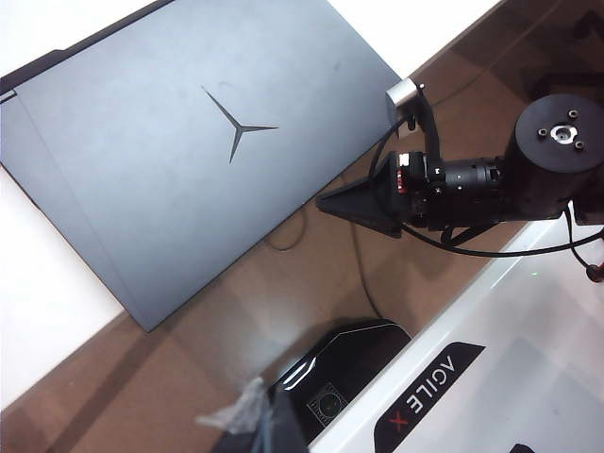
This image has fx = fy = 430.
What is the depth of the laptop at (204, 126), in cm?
43.0
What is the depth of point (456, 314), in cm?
43.2
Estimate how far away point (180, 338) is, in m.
1.087
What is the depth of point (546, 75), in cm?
150.3
